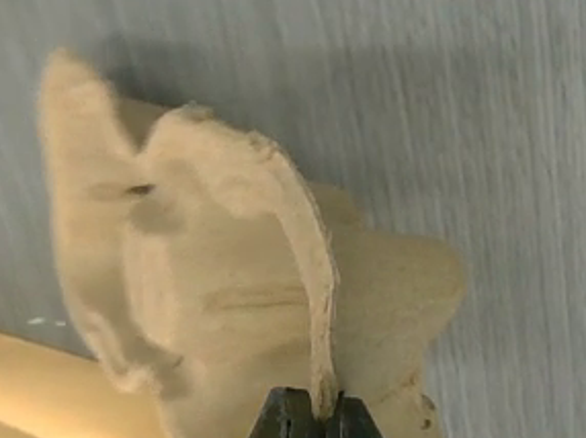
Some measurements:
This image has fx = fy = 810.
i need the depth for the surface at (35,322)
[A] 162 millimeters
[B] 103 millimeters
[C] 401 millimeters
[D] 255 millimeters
C
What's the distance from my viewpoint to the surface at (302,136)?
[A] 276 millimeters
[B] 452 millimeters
A
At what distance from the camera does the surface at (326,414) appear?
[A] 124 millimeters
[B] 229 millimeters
A
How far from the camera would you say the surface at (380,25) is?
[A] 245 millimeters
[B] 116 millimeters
A
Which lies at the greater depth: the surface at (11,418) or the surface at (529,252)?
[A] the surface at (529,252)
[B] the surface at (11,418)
B
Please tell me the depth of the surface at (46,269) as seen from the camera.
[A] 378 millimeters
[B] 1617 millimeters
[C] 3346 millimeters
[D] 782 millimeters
A
